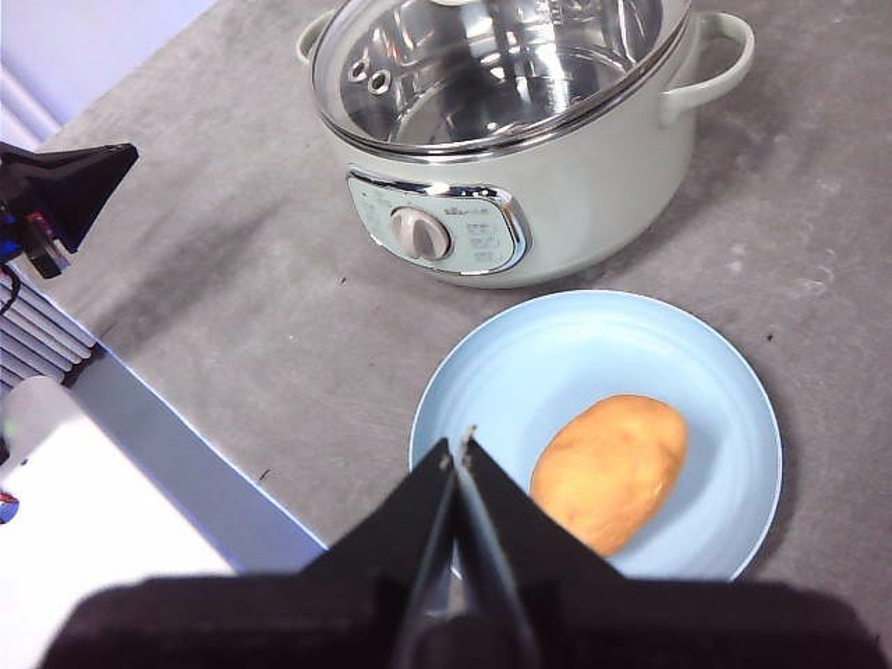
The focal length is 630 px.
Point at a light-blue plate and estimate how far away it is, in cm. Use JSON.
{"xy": [562, 351], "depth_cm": 40.0}
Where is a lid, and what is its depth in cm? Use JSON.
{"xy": [413, 75], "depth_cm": 44.8}
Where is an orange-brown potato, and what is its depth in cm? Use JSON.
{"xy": [605, 474], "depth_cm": 29.7}
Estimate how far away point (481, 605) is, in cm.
9.8
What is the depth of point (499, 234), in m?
0.364
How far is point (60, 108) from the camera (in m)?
1.277
